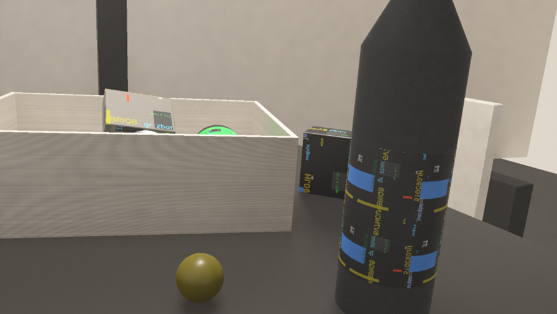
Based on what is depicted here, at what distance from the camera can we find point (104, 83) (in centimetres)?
249.0

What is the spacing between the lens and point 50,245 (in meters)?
0.51

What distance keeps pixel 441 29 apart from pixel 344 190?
398mm

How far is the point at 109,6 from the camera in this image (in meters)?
2.41

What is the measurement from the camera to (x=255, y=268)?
0.49 m

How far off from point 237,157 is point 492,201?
1.68 metres

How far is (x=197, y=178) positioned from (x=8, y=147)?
0.20 m

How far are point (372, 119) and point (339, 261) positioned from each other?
138mm

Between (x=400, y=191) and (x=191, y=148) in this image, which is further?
(x=191, y=148)

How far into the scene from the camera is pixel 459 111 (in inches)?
14.62

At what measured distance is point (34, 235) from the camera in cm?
52.8

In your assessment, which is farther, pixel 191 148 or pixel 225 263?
pixel 191 148

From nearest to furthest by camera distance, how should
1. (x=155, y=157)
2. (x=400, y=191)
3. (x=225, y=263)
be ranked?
(x=400, y=191), (x=225, y=263), (x=155, y=157)

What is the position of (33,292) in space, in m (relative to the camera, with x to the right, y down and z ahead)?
(-0.219, 0.121, 0.422)

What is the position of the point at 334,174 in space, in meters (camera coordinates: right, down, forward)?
(0.085, 0.027, 0.720)

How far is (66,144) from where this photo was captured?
510 mm

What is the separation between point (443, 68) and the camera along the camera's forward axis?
0.35 meters

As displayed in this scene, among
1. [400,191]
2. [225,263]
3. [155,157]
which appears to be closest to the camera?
[400,191]

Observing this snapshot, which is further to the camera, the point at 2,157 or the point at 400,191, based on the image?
the point at 2,157

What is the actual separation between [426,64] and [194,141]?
28.4 cm

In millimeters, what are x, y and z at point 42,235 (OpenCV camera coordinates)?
(-264, 87, 529)

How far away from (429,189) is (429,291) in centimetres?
9.9

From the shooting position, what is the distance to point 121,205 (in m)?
0.54
